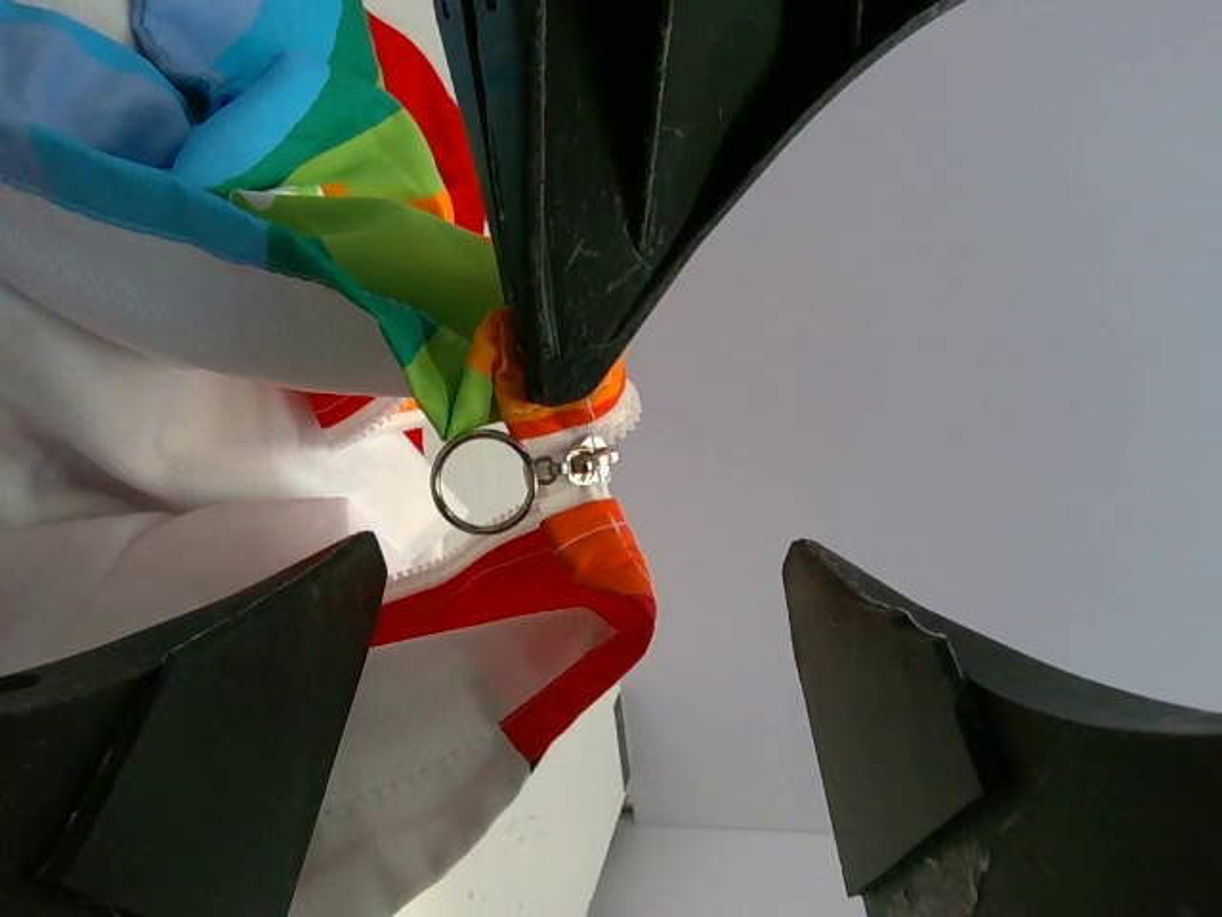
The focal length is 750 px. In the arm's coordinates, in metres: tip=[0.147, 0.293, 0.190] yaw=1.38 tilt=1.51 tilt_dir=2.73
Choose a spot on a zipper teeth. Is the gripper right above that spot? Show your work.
Zipper teeth: at (621, 421)
Spot straight below the gripper: (568, 554)
Gap right in the image ≈ 0.002 m
Gap up in the image ≈ 0.031 m
Image right, in the arm's axes = (cos(yaw), sin(yaw)) = (cos(1.38), sin(1.38)) = (0.190, 0.982)
Image up, in the arm's axes = (-sin(yaw), cos(yaw)) = (-0.982, 0.190)
Move = gap right · image right + gap up · image up = 0.002 · (0.190, 0.982) + 0.031 · (-0.982, 0.190) = (-0.030, 0.008) m
Target = tip + move = (0.147, 0.293) + (-0.030, 0.008) = (0.117, 0.301) m
Distance to move = √((-0.030)² + 0.008²) = 0.031 m
Lined up (within 0.02 m)? 0.031 ≥ 0.02, so no
